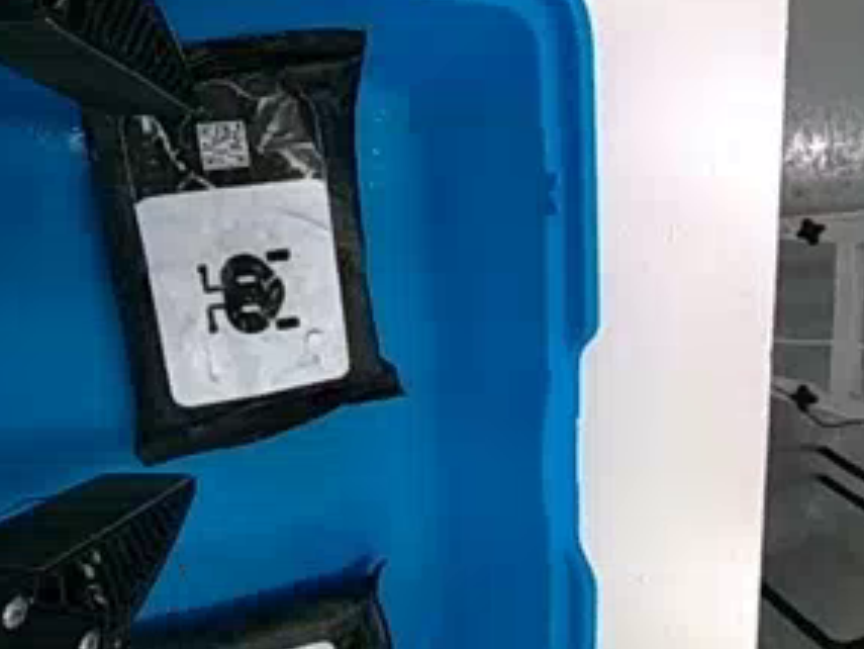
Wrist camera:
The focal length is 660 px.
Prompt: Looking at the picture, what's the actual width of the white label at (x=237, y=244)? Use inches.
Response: 2.2 in.

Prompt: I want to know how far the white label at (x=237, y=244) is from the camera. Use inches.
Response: 8.1 in.

